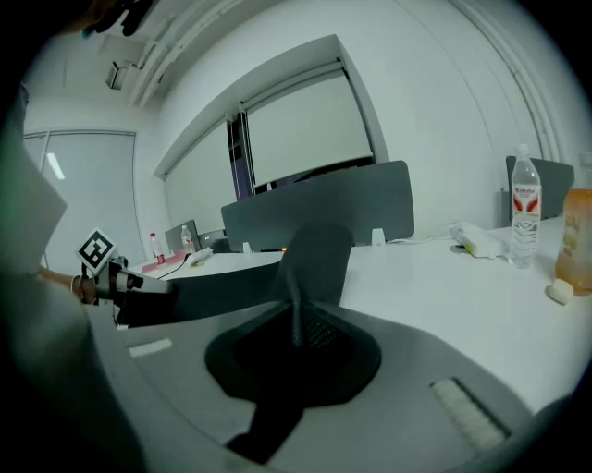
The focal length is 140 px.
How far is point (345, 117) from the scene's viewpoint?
56.1 centimetres

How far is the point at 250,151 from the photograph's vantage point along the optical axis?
0.79 m

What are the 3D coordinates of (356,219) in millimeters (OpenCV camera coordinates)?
(177, -44, 412)

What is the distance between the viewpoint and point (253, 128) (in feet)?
2.46

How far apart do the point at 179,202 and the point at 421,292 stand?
70.40 inches

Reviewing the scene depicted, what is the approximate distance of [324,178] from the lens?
41.8 cm

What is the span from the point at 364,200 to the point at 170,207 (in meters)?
1.93

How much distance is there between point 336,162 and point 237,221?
1.813ft

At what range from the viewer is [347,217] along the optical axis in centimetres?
42.2

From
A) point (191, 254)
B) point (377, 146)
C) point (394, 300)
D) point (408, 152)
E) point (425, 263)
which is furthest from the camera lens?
point (191, 254)

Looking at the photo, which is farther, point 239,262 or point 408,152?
point 239,262

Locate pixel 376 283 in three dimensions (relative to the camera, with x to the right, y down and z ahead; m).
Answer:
(0.147, 0.094, 0.238)

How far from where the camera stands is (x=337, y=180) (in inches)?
15.91

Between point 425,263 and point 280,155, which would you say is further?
point 280,155

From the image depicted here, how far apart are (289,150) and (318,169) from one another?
7.89 inches

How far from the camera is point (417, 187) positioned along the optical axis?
374 mm

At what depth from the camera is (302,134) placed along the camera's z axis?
0.66 meters

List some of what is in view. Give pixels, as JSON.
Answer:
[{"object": "water bottle", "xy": [524, 219]}]
